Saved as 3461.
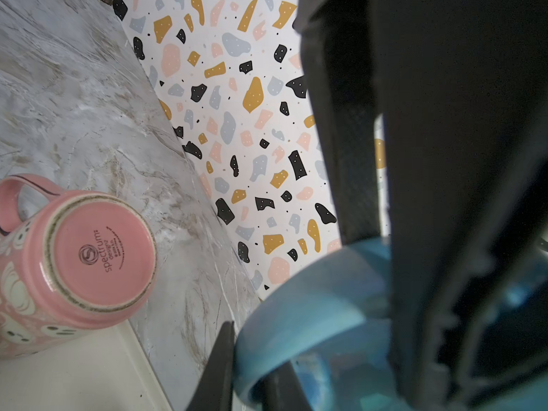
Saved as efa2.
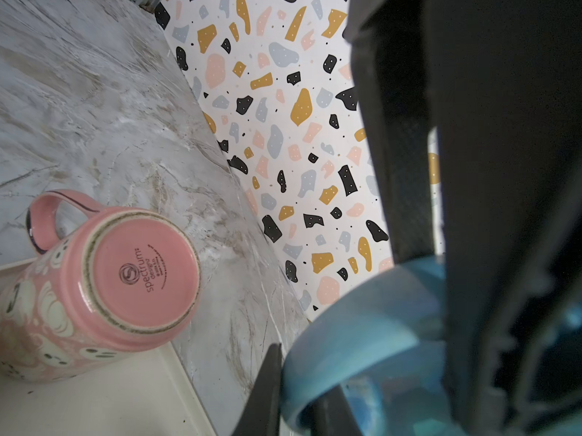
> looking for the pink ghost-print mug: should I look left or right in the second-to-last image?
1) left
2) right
1)
